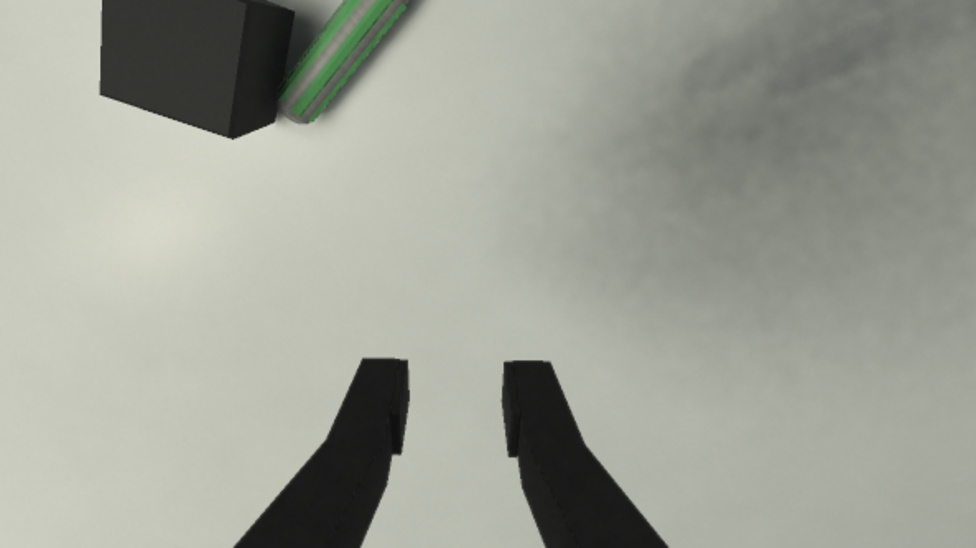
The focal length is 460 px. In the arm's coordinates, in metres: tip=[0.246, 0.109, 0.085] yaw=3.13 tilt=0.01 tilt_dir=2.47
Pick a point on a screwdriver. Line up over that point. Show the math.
Screwdriver: at (357, 23)
Going straight down, the gripper lands at: (455, 206)
Gap right in the image ≈ -0.040 m
Gap up in the image ≈ 0.083 m
Image right, in the arm's axes = (cos(yaw), sin(yaw)) = (cos(3.13), sin(3.13)) = (-1.000, 0.012)
Image up, in the arm's axes = (-sin(yaw), cos(yaw)) = (-0.012, -1.000)
Move = gap right × image right + gap up × image up = -0.040 × (-1.000, 0.012) + 0.083 × (-0.012, -1.000) = (0.039, -0.083) m
New position = tip + move = (0.246, 0.109) + (0.039, -0.083) = (0.285, 0.026) m
Distance to move = √(0.039² + (-0.083)²) = 0.092 m
Lined up before moving (within 0.02 m)? 0.092 ≥ 0.02, so no
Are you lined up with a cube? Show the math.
Cube: at (190, 46)
Going straight down, the gripper lands at: (455, 206)
Gap right in the image ≈ -0.094 m
Gap up in the image ≈ 0.074 m
Image right, in the arm's axes = (cos(yaw), sin(yaw)) = (cos(3.13), sin(3.13)) = (-1.000, 0.012)
Image up, in the arm's axes = (-sin(yaw), cos(yaw)) = (-0.012, -1.000)
Move = gap right × image right + gap up × image up = -0.094 × (-1.000, 0.012) + 0.074 × (-0.012, -1.000) = (0.093, -0.075) m
New position = tip + move = (0.246, 0.109) + (0.093, -0.075) = (0.339, 0.034) m
Distance to move = √(0.093² + (-0.075)²) = 0.119 m
Lined up (within 0.02 m)? 0.119 ≥ 0.02, so no
